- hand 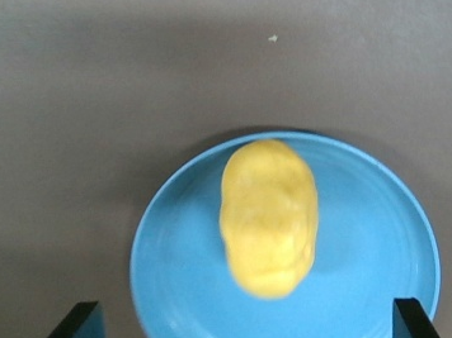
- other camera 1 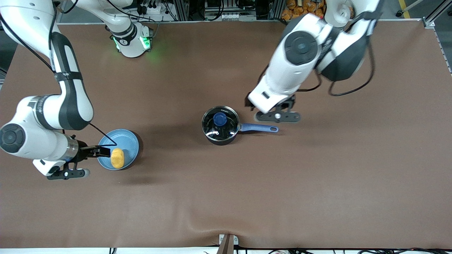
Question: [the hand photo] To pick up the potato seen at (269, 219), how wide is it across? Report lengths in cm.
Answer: 6 centimetres

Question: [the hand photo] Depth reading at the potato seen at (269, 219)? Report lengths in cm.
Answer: 27 centimetres

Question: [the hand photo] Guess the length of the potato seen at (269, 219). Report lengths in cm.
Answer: 9 centimetres

